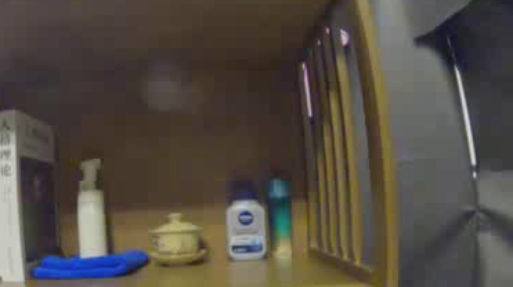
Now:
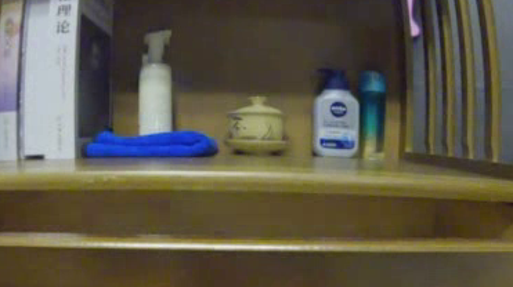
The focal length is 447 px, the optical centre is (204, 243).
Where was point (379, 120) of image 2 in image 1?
[287, 220]
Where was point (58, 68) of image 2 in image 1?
[5, 206]
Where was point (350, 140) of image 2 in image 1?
[258, 244]
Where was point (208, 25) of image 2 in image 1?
[136, 142]
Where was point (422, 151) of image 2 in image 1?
[319, 249]
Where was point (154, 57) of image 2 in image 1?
[88, 183]
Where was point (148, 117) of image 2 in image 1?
[86, 238]
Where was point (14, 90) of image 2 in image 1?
out of view
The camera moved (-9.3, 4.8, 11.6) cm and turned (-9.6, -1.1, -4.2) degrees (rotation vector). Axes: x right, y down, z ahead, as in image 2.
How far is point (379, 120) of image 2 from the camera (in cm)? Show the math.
In image 1: (287, 220)
Lens distortion: too large to triangulate
Depth ~ 56.9 cm
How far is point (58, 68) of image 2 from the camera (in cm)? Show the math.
In image 1: (5, 206)
Lens distortion: too large to triangulate
Depth ~ 43.7 cm
